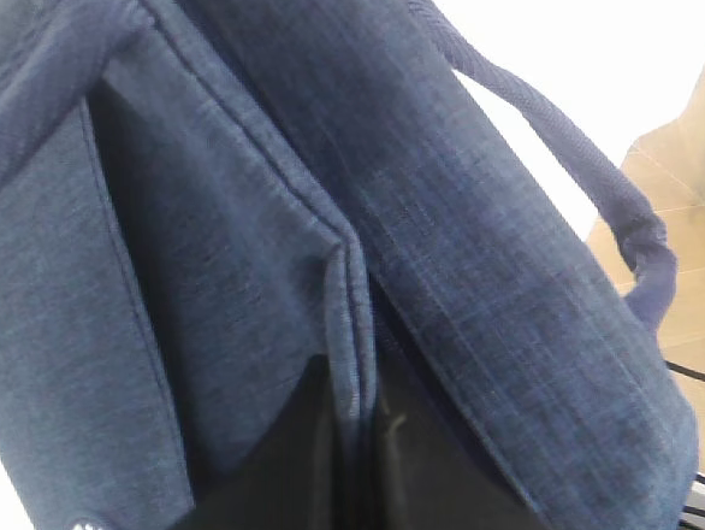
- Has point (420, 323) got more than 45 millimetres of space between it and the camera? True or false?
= true
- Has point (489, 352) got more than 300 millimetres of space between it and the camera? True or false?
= false
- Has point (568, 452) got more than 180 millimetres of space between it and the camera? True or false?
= false
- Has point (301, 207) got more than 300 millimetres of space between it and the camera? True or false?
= false
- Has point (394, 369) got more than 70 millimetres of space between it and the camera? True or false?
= true
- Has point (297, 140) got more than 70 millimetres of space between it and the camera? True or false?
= true
